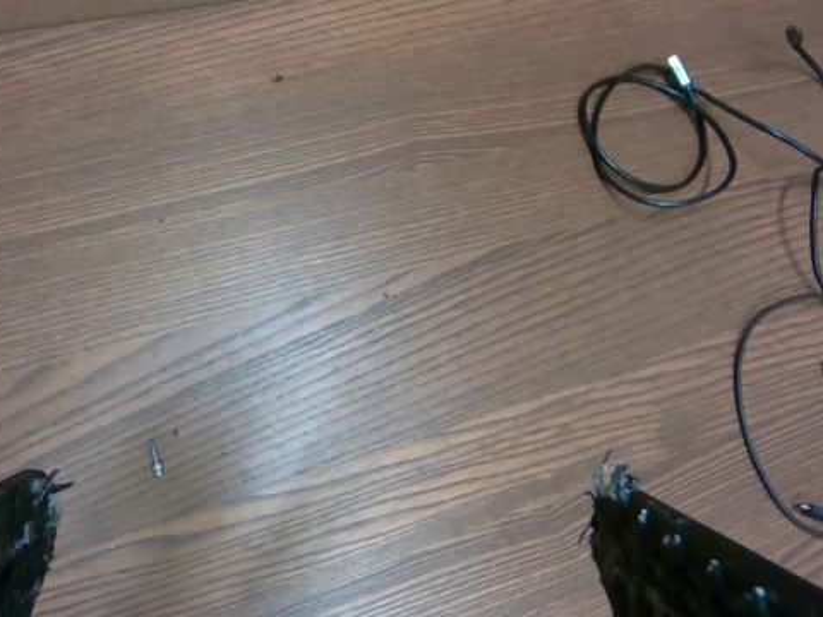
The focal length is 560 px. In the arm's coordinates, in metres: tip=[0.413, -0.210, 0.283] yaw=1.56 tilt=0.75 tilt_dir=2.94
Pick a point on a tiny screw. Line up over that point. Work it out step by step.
Tiny screw: pixel (155, 458)
Spot straight below the gripper: (253, 474)
Gap right in the picture ≈ -0.064 m
Gap up in the picture ≈ 0.009 m
Picture right, in the arm's axes = (cos(yaw), sin(yaw)) = (cos(1.56), sin(1.56)) = (0.011, 1.000)
Picture up, in the arm's axes = (-sin(yaw), cos(yaw)) = (-1.000, 0.011)
Move = gap right × picture right + gap up × picture up = -0.064 × (0.011, 1.000) + 0.009 × (-1.000, 0.011) = (-0.010, -0.064) m
New position = tip + move = (0.413, -0.210) + (-0.010, -0.064) = (0.403, -0.274) m
Length of the move = √((-0.010)² + (-0.064)²) = 0.065 m
Lined up before moving (within 0.02 m)? 0.065 ≥ 0.02, so no
